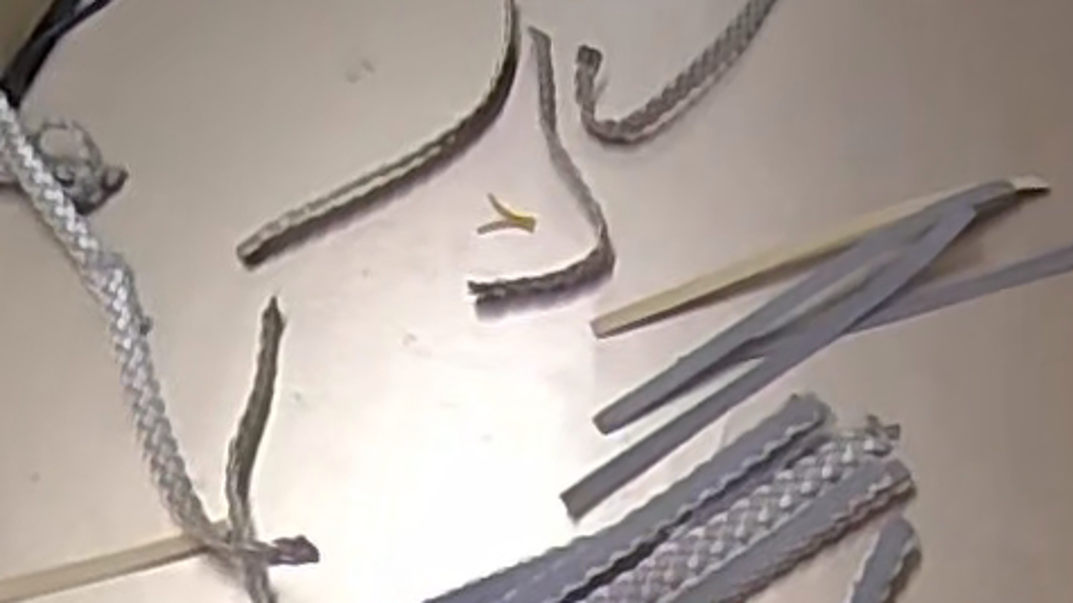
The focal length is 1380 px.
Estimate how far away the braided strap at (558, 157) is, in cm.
57.6
